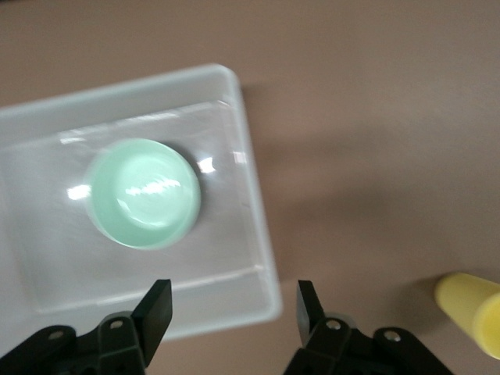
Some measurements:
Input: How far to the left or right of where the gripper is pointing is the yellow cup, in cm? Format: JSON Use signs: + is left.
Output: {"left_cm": -25.1}
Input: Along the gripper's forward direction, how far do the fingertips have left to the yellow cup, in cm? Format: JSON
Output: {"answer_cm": 16.6}
